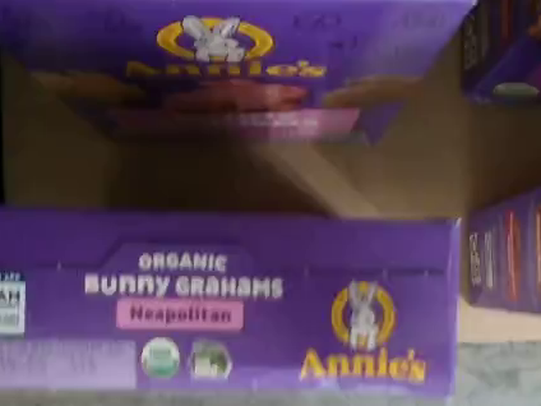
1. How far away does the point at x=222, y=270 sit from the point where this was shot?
About 189 mm.
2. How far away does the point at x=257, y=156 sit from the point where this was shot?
About 395 mm.
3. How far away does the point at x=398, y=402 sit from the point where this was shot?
About 451 mm.
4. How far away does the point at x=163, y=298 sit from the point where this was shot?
About 189 mm.
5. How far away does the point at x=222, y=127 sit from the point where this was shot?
About 345 mm.
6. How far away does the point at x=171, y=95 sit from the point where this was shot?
About 287 mm.
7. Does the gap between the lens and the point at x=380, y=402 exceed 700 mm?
No.
